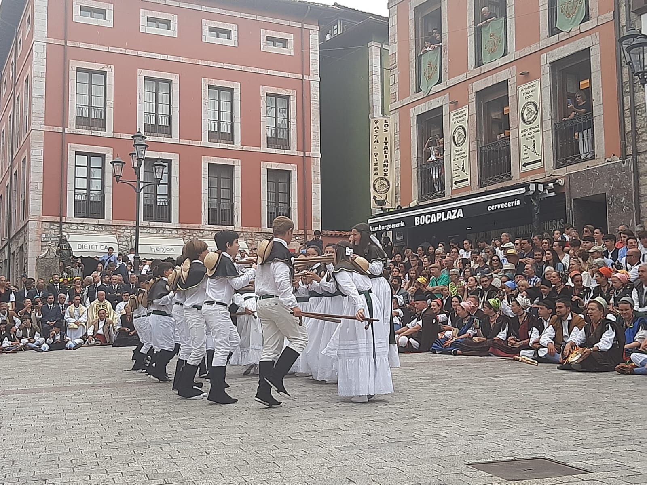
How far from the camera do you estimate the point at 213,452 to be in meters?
5.78

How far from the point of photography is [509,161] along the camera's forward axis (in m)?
18.9

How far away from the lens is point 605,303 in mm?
11586

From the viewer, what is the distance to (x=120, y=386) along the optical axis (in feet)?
33.8

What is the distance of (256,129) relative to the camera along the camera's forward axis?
107 feet

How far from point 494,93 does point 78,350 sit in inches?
474

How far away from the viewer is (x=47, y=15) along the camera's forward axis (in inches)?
1121

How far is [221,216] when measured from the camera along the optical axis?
31531 mm

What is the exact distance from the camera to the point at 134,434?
659 centimetres

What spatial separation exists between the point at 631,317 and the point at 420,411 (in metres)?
5.02

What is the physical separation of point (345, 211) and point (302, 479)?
30396 millimetres

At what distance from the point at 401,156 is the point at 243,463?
58.6 ft

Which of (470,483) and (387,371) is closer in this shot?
(470,483)

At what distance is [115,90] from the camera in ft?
97.9

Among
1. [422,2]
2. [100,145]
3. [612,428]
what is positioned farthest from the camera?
[100,145]

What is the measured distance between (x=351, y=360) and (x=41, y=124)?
76.9ft

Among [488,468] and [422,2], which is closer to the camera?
[488,468]

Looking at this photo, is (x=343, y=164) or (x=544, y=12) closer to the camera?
(x=544, y=12)

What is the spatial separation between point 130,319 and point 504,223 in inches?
383

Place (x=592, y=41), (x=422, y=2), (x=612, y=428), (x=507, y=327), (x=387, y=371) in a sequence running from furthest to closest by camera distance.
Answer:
(x=422, y=2) > (x=592, y=41) > (x=507, y=327) > (x=387, y=371) > (x=612, y=428)

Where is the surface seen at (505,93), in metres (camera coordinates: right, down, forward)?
(4.48, -3.66, 19.19)

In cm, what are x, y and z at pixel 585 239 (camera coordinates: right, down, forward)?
(475, -6, 1413)

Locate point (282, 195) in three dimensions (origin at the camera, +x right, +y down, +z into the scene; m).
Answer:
(-1.74, -2.01, 33.03)
